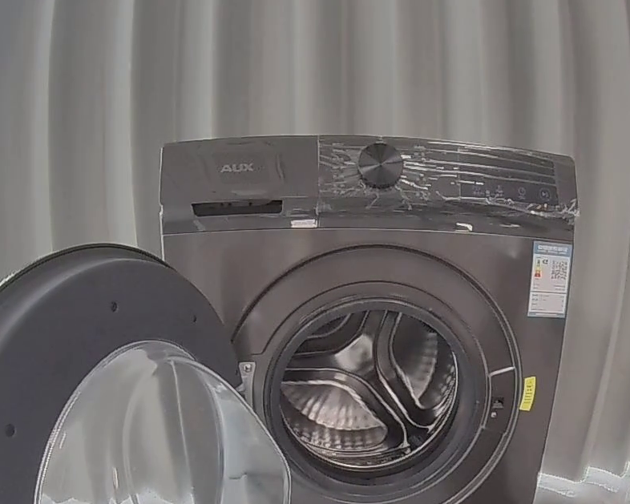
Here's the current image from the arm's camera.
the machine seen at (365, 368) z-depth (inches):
34
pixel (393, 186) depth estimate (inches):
22
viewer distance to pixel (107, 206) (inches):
38
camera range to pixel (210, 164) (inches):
22
